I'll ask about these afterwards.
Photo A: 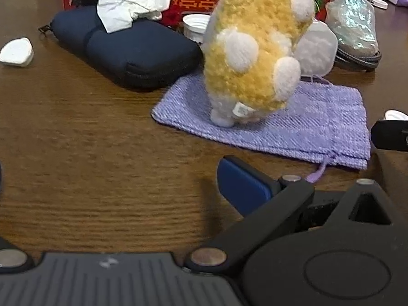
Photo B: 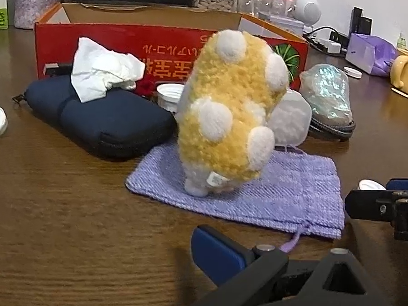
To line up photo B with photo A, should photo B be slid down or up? up
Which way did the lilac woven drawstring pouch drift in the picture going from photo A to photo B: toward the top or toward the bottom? toward the bottom
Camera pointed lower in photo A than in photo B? yes
